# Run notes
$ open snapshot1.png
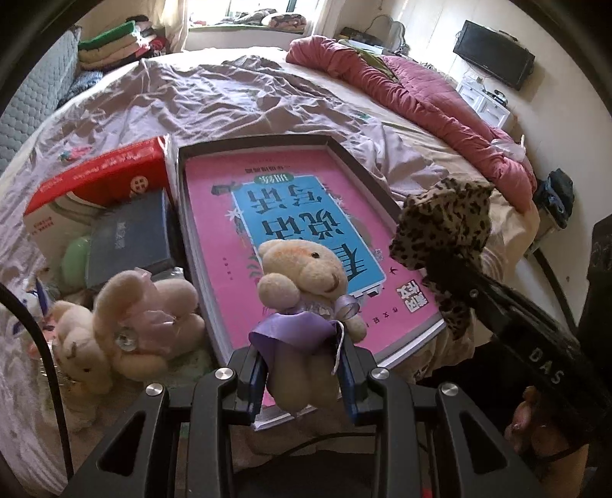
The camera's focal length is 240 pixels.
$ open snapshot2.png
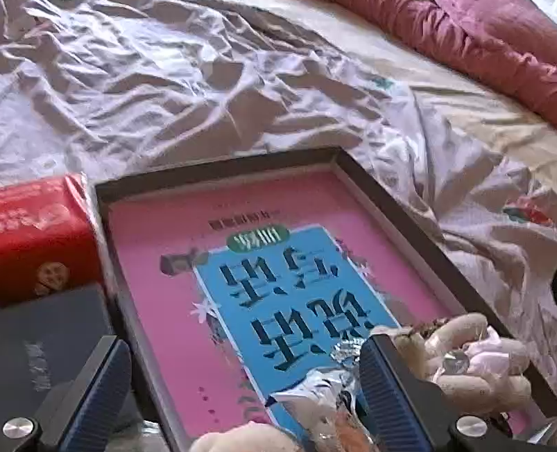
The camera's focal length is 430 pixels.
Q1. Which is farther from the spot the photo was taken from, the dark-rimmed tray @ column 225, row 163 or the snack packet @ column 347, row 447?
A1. the dark-rimmed tray

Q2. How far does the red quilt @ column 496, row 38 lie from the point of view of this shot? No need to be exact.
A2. roughly 72 cm

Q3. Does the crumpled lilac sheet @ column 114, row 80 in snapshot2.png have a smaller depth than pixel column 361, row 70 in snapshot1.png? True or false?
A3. true

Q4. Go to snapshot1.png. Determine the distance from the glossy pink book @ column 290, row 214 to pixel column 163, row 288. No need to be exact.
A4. roughly 16 cm

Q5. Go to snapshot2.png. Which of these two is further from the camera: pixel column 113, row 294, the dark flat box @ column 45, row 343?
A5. pixel column 113, row 294

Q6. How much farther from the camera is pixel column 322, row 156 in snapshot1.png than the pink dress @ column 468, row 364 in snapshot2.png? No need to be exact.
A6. 12 cm

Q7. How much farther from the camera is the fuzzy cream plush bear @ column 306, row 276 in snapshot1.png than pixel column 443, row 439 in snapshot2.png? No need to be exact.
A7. 5 cm

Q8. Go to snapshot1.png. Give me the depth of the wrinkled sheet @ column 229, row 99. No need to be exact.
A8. roughly 45 cm

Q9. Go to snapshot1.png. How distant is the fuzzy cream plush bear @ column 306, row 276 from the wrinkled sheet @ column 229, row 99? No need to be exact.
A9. roughly 52 cm

